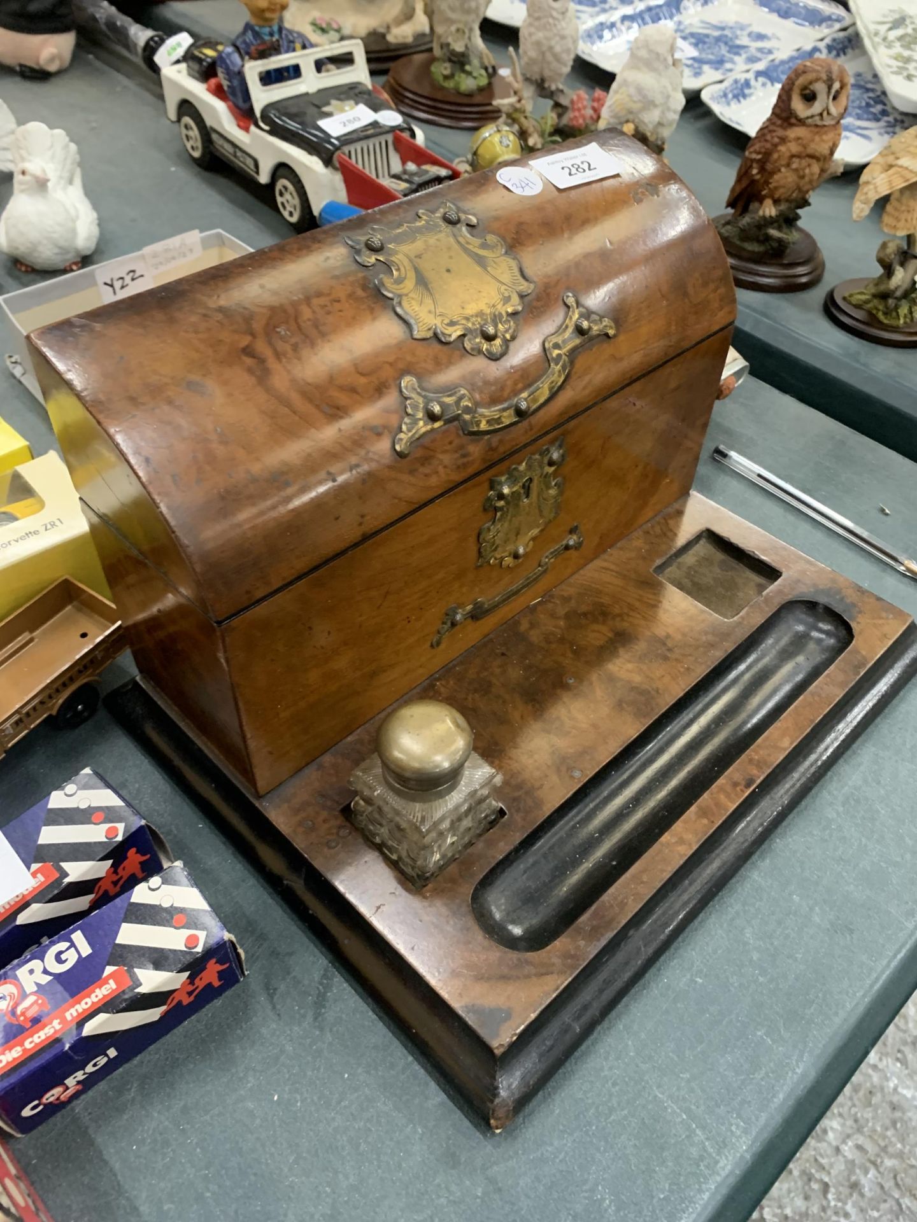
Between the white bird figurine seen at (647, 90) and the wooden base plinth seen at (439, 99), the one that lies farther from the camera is the wooden base plinth.
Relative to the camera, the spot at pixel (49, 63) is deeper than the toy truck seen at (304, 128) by 10 inches.
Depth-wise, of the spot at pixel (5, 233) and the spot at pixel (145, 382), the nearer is the spot at pixel (145, 382).
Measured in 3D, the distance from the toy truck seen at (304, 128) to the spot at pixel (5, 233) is 9 inches.
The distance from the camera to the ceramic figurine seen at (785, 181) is 34 inches.
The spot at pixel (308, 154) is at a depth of 36 inches.
